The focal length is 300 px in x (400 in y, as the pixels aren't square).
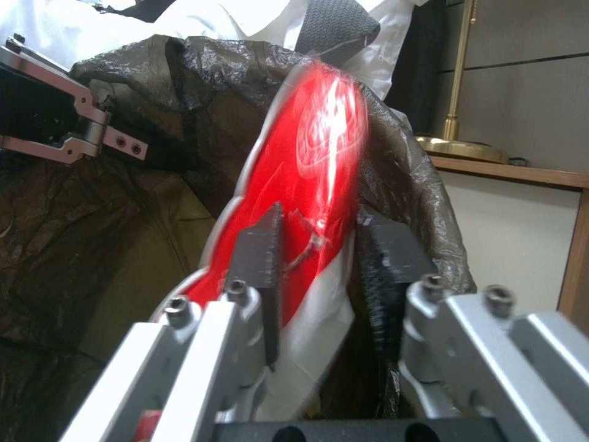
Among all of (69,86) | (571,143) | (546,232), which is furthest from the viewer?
(571,143)

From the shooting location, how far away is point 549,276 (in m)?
0.325

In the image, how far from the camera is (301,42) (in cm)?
54.4

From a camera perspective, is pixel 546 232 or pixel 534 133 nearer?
pixel 546 232

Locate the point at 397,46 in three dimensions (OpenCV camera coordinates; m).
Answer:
(0.240, -0.308, 0.697)

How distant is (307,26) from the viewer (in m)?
0.535

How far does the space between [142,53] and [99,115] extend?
41 mm

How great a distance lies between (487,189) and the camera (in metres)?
0.360

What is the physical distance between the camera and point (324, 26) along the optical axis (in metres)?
0.542

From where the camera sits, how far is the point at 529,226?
329mm

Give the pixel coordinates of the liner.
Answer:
(123, 215)

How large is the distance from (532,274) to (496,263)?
0.036 meters

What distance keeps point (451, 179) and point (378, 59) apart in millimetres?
375

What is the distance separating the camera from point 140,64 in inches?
6.84

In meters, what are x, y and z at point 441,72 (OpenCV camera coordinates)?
(0.371, -0.284, 0.750)

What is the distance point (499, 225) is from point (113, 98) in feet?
1.317

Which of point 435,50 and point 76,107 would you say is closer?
point 76,107

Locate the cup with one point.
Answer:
(313,159)

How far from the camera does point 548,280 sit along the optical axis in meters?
0.327
